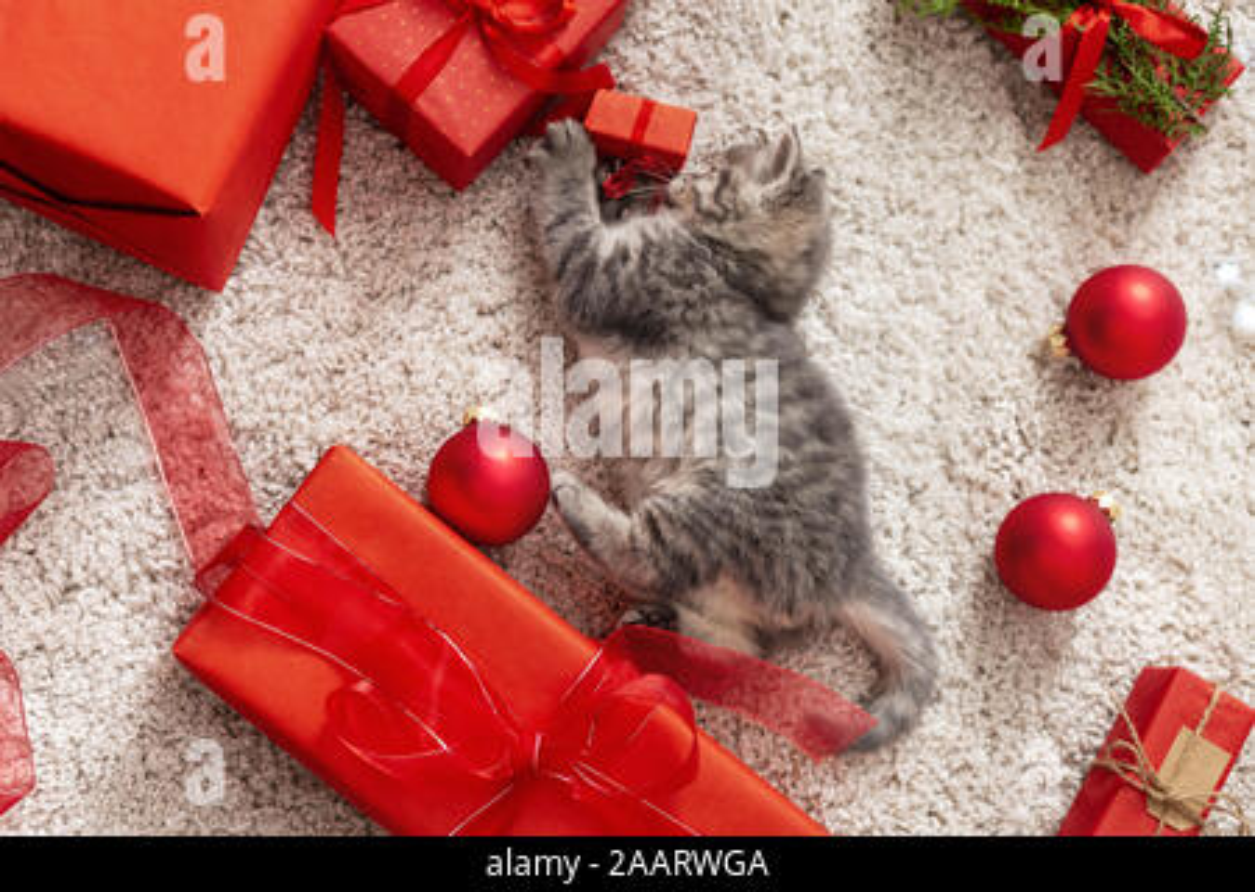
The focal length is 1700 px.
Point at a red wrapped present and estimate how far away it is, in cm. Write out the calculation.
Pixel: (495, 698)
Edge pixels: (221, 586), (824, 832)
Span in pixels = sqrt((824 - 221)^2 + (832 - 586)^2) = 651 px
Physical span: about 30.3 cm
Distance from the camera = focal length * physical span / span in pixels = 1700 * 30.3 / 651 = 79.1 cm
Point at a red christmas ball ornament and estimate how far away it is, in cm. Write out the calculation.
Pixel: (1125, 321)
Edge pixels: (1052, 341), (1183, 308)
Span in pixels = sqrt((1183 - 1052)^2 + (341 - 308)^2) = 135 px
Physical span: about 6.9 cm
Distance from the camera = focal length * physical span / span in pixels = 1700 * 6.9 / 135 = 86.9 cm
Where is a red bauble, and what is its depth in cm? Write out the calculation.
Pixel: (489, 483)
Edge pixels: (450, 439), (528, 528)
Span in pixels = sqrt((528 - 450)^2 + (528 - 439)^2) = 118 px
Physical span: about 5.6 cm
Distance from the camera = focal length * physical span / span in pixels = 1700 * 5.6 / 118 = 80.7 cm
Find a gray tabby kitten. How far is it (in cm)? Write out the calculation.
Pixel: (690, 500)
Edge pixels: (567, 121), (857, 745)
Span in pixels = sqrt((857 - 567)^2 + (745 - 121)^2) = 688 px
Physical span: about 34.6 cm
Distance from the camera = focal length * physical span / span in pixels = 1700 * 34.6 / 688 = 85.5 cm
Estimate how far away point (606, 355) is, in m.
0.867
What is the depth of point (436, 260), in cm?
88.1
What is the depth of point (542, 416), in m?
0.881
